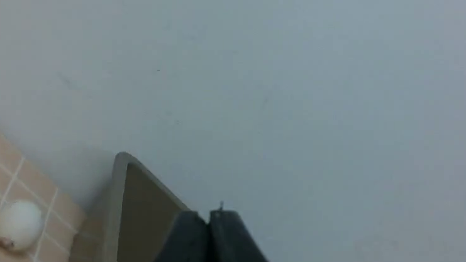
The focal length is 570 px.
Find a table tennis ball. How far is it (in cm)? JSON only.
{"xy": [17, 223], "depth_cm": 46.1}
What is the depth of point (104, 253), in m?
0.418
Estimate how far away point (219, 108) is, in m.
0.589
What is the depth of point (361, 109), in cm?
59.4
